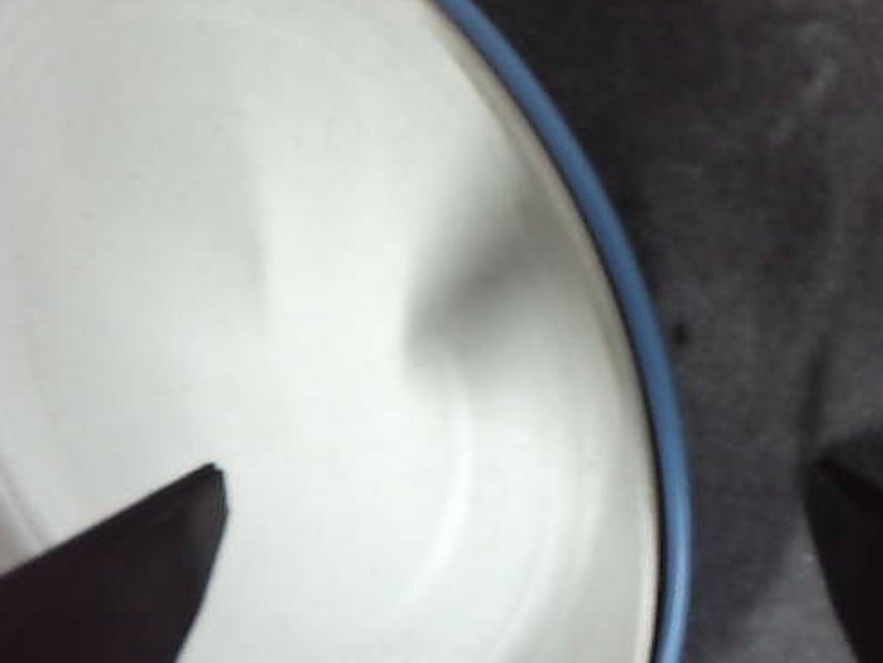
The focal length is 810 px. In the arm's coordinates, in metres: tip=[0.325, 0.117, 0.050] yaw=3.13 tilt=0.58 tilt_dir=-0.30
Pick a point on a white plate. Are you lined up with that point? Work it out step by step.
White plate: pixel (253, 230)
Going straight down, the gripper lands at: (564, 456)
Offset right in the picture ≈ -0.064 m
Offset up in the picture ≈ 0.032 m
Picture right, in the arm's axes = (cos(yaw), sin(yaw)) = (cos(3.13), sin(3.13)) = (-1.000, 0.012)
Picture up, in the arm's axes = (-sin(yaw), cos(yaw)) = (-0.012, -1.000)
Move = offset right · picture right + offset up · picture up = -0.064 · (-1.000, 0.012) + 0.032 · (-0.012, -1.000) = (0.064, -0.033) m
Target = tip + move = (0.325, 0.117) + (0.064, -0.033) = (0.389, 0.084) m
Distance to move = √(0.064² + (-0.033)²) = 0.072 m
Lined up (within 0.02 m)? 0.072 ≥ 0.02, so no
